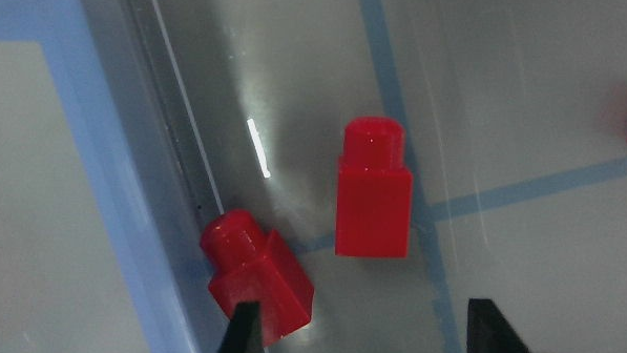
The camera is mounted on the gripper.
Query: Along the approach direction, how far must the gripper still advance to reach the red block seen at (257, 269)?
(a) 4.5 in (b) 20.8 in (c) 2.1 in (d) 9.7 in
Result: (c) 2.1 in
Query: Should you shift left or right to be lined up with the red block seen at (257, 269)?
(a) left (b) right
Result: (a) left
